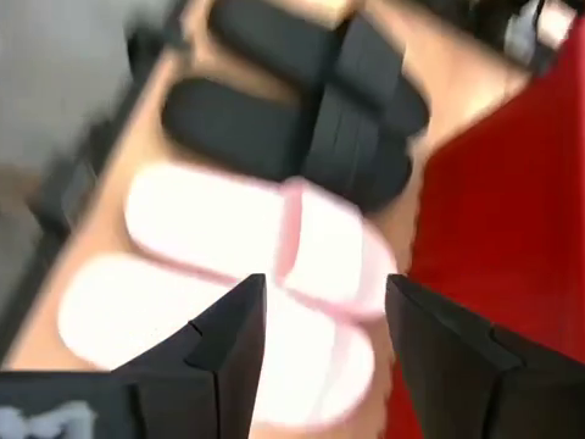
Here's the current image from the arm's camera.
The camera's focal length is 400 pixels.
[INFO] viewer distance to the spot at <367, 323>: 382 mm.
[INFO] depth of the spot at <338, 98>: 382 mm.
[INFO] camera-to-spot at <445, 201> distance: 402 mm.
[INFO] foreground pick, the spot at <427, 211> vs the spot at <444, 307>: The spot at <444, 307>.
[INFO] depth of the spot at <502, 204>: 319 mm.
[INFO] camera range to the spot at <519, 274>: 277 mm.
[INFO] Distance (the spot at <519, 274>, the spot at <338, 98>): 221 mm.
